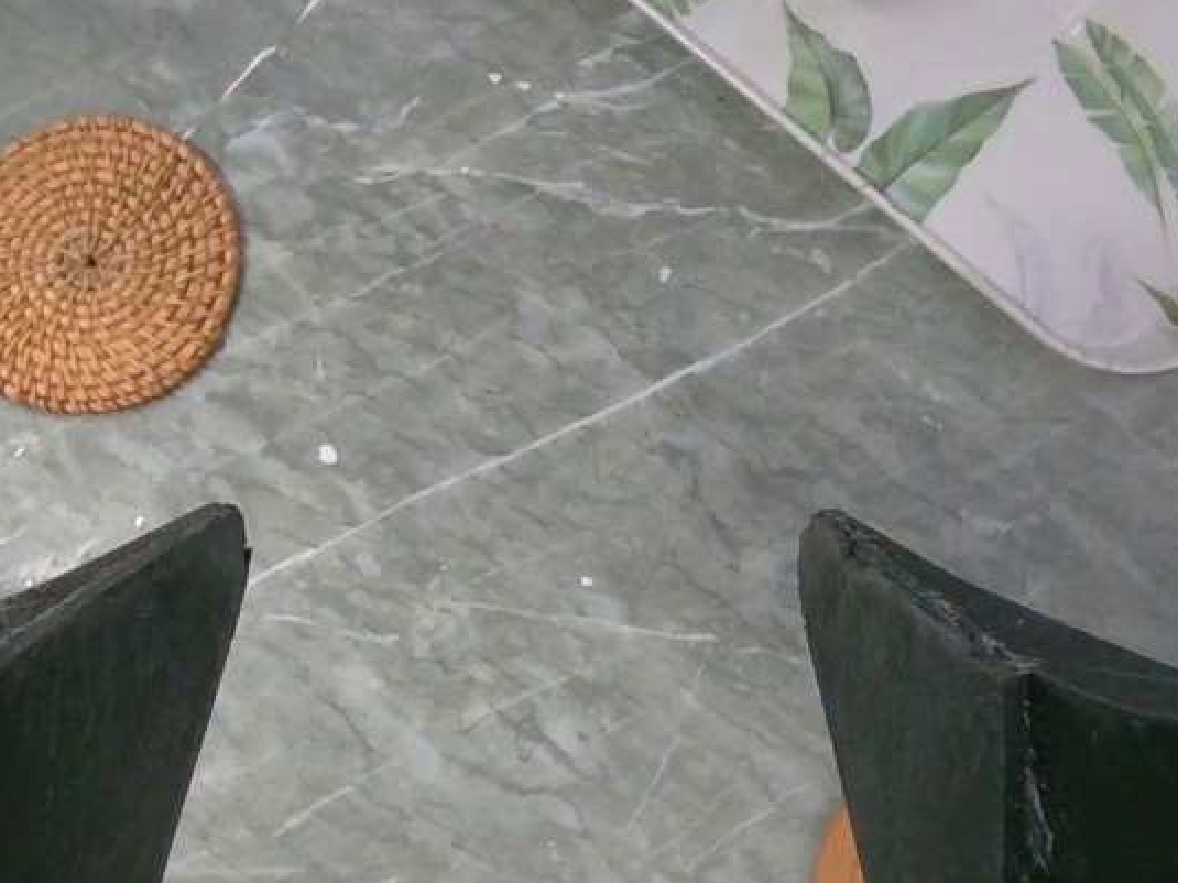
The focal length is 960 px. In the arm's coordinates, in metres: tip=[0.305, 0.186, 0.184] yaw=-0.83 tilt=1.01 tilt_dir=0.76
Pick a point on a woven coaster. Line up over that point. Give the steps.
Woven coaster: at (89, 260)
Going straight down, the gripper lands at: (558, 537)
Offset right in the image ≈ -0.163 m
Offset up in the image ≈ 0.094 m
Image right, in the arm's axes = (cos(yaw), sin(yaw)) = (cos(-0.83), sin(-0.83)) = (0.675, -0.738)
Image up, in the arm's axes = (-sin(yaw), cos(yaw)) = (0.738, 0.675)
Move = offset right × image right + offset up × image up = -0.163 × (0.675, -0.738) + 0.094 × (0.738, 0.675) = (-0.041, 0.184) m
Target = tip + move = (0.305, 0.186) + (-0.041, 0.184) = (0.264, 0.370) m
Length of the move = √((-0.041)² + 0.184²) = 0.189 m
Lined up already (within 0.02 m)? 0.189 ≥ 0.02, so no
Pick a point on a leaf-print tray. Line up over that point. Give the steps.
Leaf-print tray: at (1016, 172)
Going straight down, the gripper lands at: (558, 537)
Offset right in the image ≈ 0.157 m
Offset up in the image ≈ 0.125 m
Image right, in the arm's axes = (cos(yaw), sin(yaw)) = (cos(-0.83), sin(-0.83)) = (0.675, -0.738)
Image up, in the arm's axes = (-sin(yaw), cos(yaw)) = (0.738, 0.675)
Move = offset right × image right + offset up × image up = 0.157 × (0.675, -0.738) + 0.125 × (0.738, 0.675) = (0.198, -0.031) m
Target = tip + move = (0.305, 0.186) + (0.198, -0.031) = (0.503, 0.155) m
Length of the move = √(0.198² + (-0.031)²) = 0.200 m
Lined up already (within 0.02 m)? 0.200 ≥ 0.02, so no
